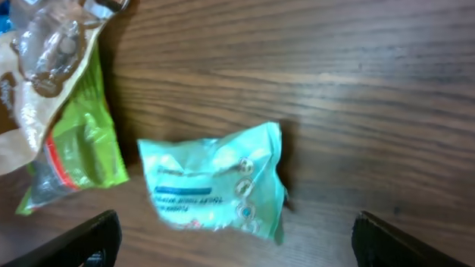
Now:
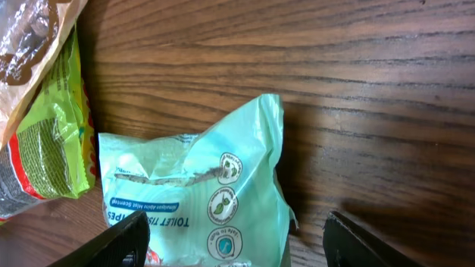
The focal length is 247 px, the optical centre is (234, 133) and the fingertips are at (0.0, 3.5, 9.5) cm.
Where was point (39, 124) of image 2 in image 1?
[74, 129]
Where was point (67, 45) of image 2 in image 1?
[91, 61]
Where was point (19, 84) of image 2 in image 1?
[52, 96]
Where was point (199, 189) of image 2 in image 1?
[226, 179]
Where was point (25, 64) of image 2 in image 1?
[58, 80]
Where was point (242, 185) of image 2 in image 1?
[256, 176]
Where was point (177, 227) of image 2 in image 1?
[214, 203]
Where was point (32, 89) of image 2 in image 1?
[65, 100]
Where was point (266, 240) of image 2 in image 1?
[270, 207]
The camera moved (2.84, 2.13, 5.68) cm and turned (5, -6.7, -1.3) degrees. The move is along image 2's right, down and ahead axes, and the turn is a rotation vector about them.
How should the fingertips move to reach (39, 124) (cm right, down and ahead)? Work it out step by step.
Match in image 1: (74, 129)
Lens distortion: small
With the camera's turn undone = (74, 129) rotated by (-5, 6.7, 1.3) degrees = (112, 147)
Parallax in x = 112 - 39 = 73 px
Pixels from centre = 112 - 234 = -122 px
Depth = (focal length * move right - pixels from centre * move ahead) / parallax = (247 * 2.84 - (-122) * 5.68) / 73 = (701.48 - (-692.96)) / 73 = 1394.44 / 73 = 19.1 cm
Right of the camera ~ -15.3 cm
Down from the camera ~ -0.8 cm
Offset = (right, down, depth) - fingertips = (-15.3, -0.8, 19.1) - (0.0, 3.5, 9.5) = (-15.3, -4.3, 9.6) cm
If I closed now, would that point be between the fingertips? no
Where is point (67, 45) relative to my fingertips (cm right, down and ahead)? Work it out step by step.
Match in image 1: (91, 61)
Lens distortion: small
With the camera's turn undone = (91, 61) rotated by (-5, 6.7, 1.3) degrees = (131, 85)
Parallax in x = 131 - 67 = 64 px
Pixels from centre = 131 - 234 = -103 px
Depth = (focal length * move right - pixels from centre * move ahead) / parallax = (247 * 2.84 - (-103) * 5.68) / 64 = (701.48 - (-585.04)) / 64 = 1286.52 / 64 = 20.1 cm
Right of the camera ~ -13.8 cm
Down from the camera ~ -7.4 cm
Offset = (right, down, depth) - fingertips = (-13.8, -7.4, 20.1) - (0.0, 3.5, 9.5) = (-13.8, -10.9, 10.6) cm
If I closed now, would that point be between the fingertips? no
